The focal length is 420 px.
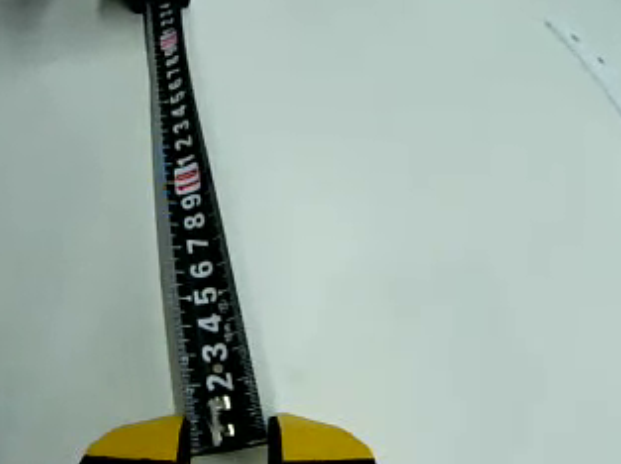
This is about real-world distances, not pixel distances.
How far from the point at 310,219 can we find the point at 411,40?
0.495 ft

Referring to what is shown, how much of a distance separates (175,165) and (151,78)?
6.5cm

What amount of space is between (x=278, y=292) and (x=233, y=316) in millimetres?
23

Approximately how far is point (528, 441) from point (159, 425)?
14.6 centimetres

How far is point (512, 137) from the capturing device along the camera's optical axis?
0.718ft

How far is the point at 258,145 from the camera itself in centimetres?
18.4

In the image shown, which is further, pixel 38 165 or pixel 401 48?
pixel 401 48

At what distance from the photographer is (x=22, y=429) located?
0.111 metres

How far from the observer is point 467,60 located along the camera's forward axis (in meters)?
0.246

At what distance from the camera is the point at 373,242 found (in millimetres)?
172

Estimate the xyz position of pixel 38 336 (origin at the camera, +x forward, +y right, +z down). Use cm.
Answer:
(12.7, -9.7, 4.0)

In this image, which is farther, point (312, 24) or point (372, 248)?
point (312, 24)

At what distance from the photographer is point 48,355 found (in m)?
0.125

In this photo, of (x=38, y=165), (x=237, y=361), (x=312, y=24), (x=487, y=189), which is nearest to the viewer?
(x=237, y=361)

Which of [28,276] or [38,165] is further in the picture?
[38,165]

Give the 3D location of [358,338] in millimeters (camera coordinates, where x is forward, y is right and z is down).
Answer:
(152, 18, 39)

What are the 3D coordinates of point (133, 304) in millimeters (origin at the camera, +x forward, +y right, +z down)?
(141, -63, 27)

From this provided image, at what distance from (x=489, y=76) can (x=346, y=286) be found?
0.177m

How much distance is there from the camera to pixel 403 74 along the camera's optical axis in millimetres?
225

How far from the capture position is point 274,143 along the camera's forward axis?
186mm

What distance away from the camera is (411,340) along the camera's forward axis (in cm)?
15.6

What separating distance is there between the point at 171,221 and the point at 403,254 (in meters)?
0.094

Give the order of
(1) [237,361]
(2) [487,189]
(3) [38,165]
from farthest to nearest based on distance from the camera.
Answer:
(2) [487,189] → (3) [38,165] → (1) [237,361]
